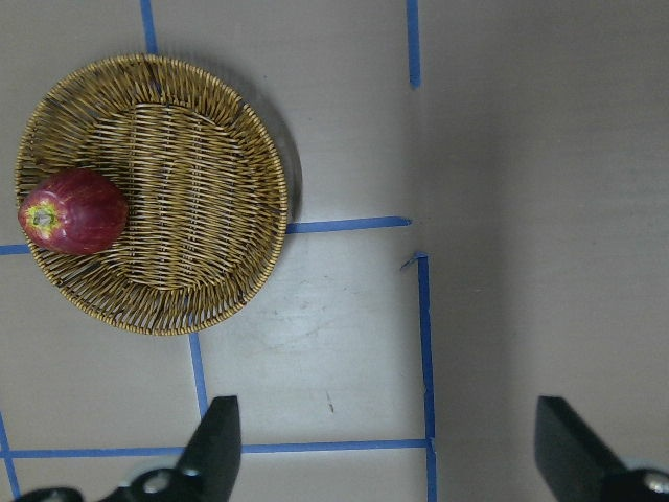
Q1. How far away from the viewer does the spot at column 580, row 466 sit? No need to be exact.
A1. About 0.11 m

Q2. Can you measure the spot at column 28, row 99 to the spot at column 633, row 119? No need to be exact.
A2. About 0.56 m

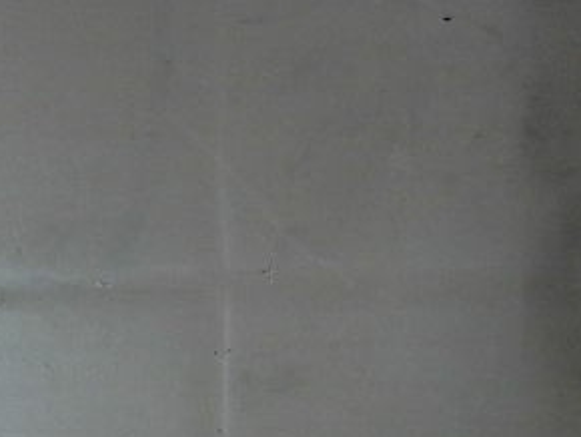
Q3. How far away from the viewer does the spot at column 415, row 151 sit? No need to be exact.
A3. About 0.44 m

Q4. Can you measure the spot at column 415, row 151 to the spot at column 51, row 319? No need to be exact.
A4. About 0.19 m

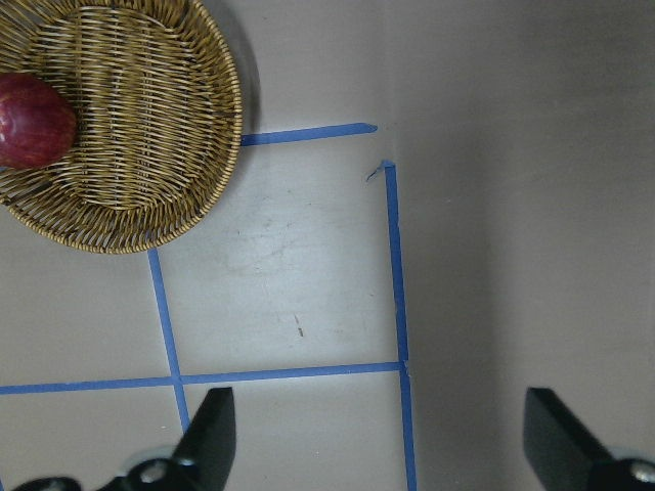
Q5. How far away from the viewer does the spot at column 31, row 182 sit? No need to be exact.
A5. About 0.44 m

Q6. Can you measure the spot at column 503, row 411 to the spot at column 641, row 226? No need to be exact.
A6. About 0.22 m

